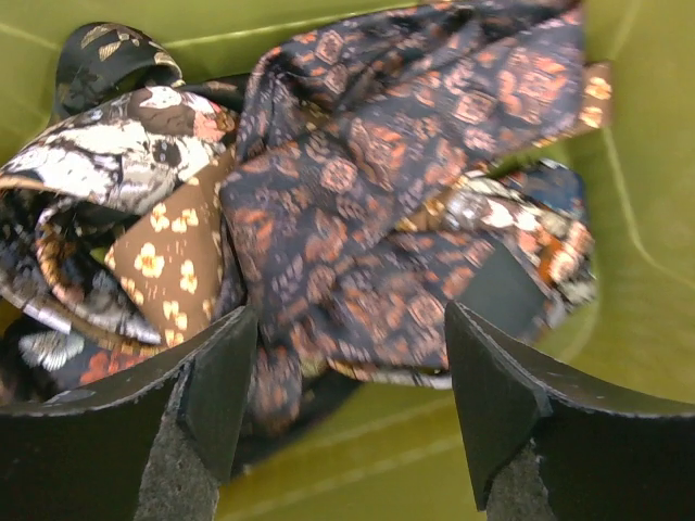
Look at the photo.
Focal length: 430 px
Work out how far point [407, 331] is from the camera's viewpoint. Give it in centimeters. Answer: 21.9 cm
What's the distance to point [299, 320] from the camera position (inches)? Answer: 8.1 in
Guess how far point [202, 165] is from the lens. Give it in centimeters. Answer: 19.8 cm
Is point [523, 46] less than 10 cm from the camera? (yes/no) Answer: no
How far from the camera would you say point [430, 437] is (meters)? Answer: 0.247 m
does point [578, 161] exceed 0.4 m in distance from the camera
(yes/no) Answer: no
